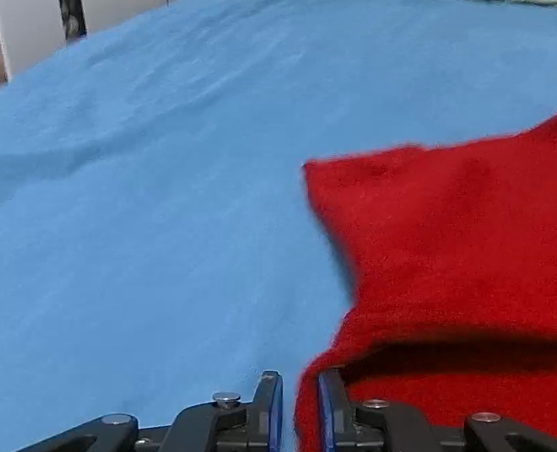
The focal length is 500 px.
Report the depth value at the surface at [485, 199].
24.3 cm
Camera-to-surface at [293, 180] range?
27.8 cm
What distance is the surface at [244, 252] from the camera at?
22.4 cm
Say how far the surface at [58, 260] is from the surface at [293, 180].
13.3 cm
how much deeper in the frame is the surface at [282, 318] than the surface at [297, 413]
4.3 cm
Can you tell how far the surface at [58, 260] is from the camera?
22.3 cm
